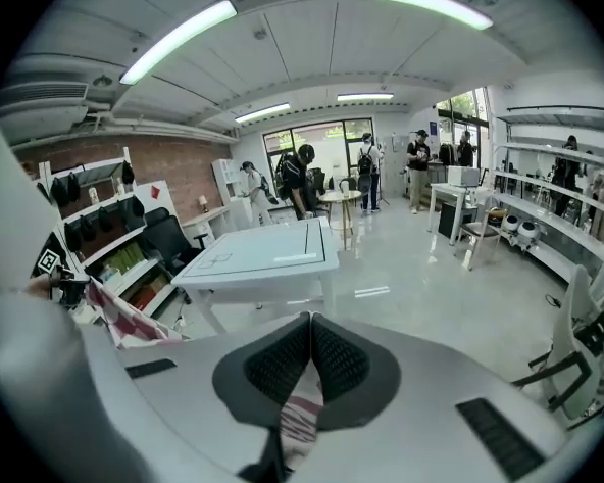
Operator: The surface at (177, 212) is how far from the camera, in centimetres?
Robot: 303.1
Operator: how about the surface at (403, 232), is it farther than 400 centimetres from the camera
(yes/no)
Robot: no
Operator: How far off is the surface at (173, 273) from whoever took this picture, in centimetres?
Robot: 174.6
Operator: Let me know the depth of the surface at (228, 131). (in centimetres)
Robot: 485.3
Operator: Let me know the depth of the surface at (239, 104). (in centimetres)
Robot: 278.5
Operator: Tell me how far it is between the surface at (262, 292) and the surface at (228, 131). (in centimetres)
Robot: 644.9
